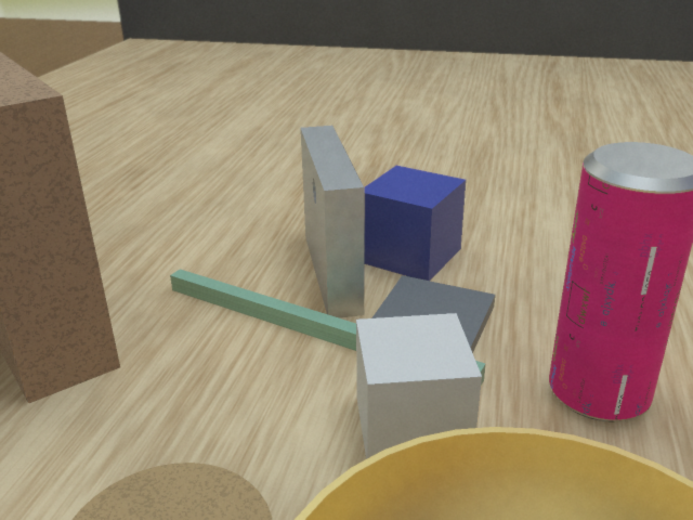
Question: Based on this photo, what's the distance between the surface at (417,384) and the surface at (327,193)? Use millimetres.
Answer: ~137mm

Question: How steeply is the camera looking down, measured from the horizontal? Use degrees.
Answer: ~29 degrees

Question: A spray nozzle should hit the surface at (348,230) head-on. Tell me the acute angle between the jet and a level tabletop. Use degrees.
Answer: ~0 degrees

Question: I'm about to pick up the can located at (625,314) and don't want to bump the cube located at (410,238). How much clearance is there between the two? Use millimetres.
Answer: ~116mm

